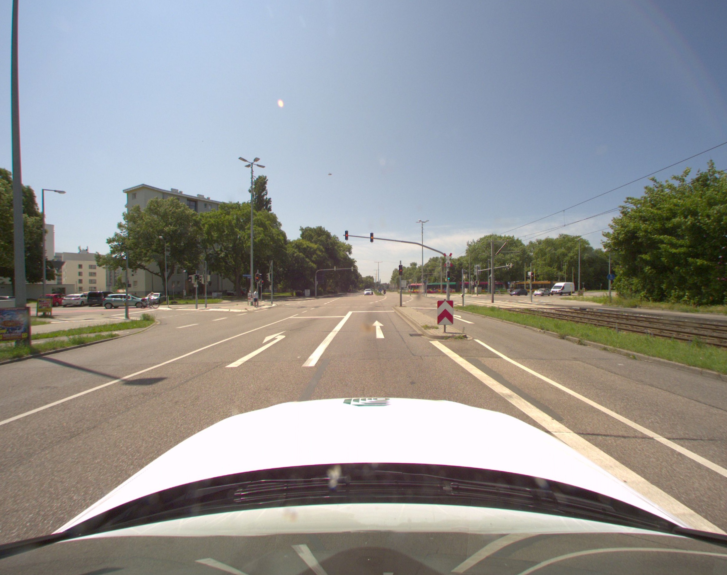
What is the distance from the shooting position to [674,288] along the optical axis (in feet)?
74.5

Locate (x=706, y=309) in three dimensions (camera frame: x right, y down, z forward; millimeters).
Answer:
(23129, 1487, 19252)

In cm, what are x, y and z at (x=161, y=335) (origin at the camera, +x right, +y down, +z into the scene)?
(-750, 176, 1046)

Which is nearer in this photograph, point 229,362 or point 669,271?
point 229,362

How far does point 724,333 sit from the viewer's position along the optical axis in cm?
1081

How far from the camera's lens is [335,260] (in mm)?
65801

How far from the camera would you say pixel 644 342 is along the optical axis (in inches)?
303

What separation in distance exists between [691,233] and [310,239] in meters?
57.2

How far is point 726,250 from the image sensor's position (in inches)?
765

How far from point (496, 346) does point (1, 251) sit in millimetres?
33241

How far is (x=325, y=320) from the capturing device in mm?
13911

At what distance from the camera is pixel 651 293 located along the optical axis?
80.5ft

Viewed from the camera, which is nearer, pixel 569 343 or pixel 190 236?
pixel 569 343

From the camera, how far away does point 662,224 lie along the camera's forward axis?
21688 millimetres

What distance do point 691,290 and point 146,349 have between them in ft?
110

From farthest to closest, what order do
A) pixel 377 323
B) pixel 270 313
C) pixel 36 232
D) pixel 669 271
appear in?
pixel 669 271 → pixel 36 232 → pixel 270 313 → pixel 377 323

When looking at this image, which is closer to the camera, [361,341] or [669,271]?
[361,341]

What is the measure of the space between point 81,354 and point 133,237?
50234 mm

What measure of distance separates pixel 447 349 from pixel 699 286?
88.5 feet

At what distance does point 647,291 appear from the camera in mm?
24653

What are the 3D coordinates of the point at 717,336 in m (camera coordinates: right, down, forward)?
(11.94, 1.64, 9.63)

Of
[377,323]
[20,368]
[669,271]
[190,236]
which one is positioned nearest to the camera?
[20,368]

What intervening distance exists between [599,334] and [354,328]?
800 centimetres
